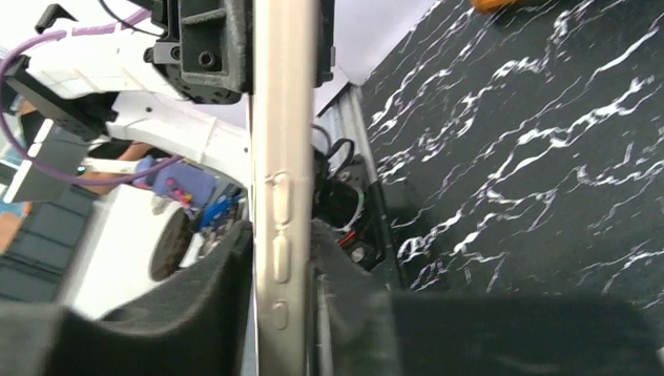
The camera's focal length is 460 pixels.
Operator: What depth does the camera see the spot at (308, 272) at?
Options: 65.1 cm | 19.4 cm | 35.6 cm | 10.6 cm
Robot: 10.6 cm
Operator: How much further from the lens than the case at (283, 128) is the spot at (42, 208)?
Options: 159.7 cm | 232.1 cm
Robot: 232.1 cm
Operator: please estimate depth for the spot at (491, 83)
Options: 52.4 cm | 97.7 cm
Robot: 52.4 cm
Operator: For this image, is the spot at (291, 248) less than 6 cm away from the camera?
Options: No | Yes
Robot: No
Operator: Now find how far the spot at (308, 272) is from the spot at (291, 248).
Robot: 0.8 cm.
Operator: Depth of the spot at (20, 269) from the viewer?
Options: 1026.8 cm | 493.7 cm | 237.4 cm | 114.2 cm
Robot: 237.4 cm
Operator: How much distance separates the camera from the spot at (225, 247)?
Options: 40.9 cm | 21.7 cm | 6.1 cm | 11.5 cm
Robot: 11.5 cm
